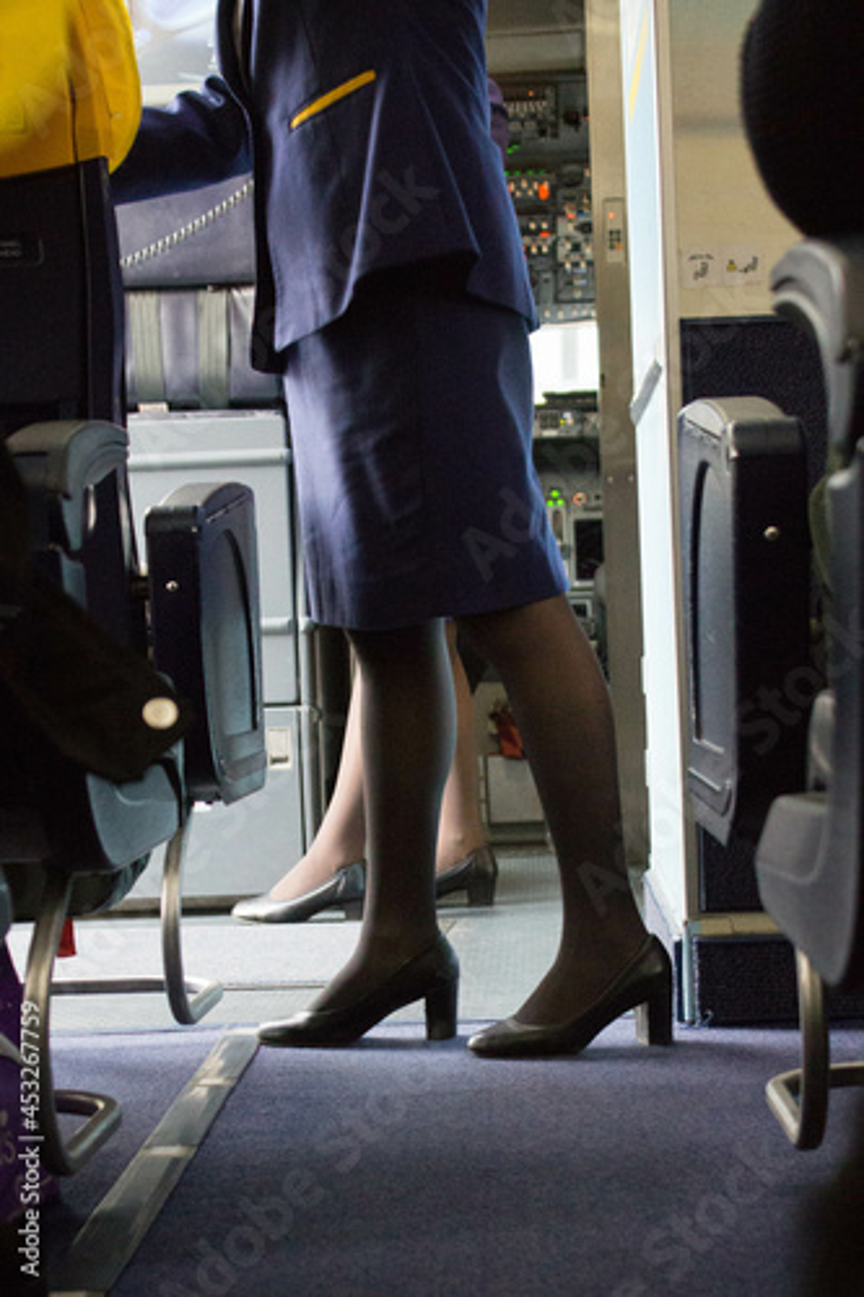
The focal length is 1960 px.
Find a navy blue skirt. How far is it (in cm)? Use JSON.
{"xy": [419, 460], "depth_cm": 211.3}
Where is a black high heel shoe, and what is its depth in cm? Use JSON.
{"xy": [611, 1005], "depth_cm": 213.0}
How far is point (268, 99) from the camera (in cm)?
217.3
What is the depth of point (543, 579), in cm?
217.3
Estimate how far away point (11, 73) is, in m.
1.936
